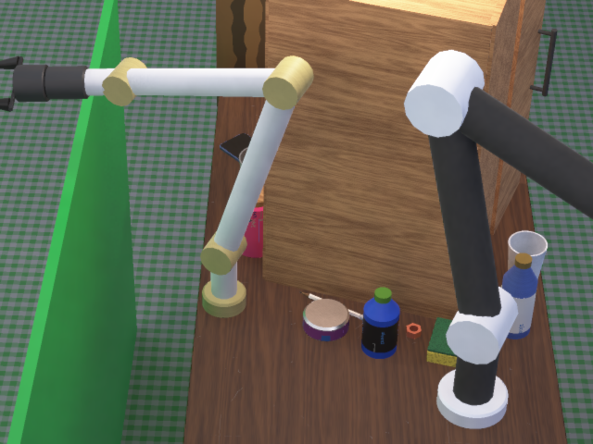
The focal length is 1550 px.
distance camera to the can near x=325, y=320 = 280 centimetres
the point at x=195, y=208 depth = 440 centimetres
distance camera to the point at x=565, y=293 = 416 centimetres
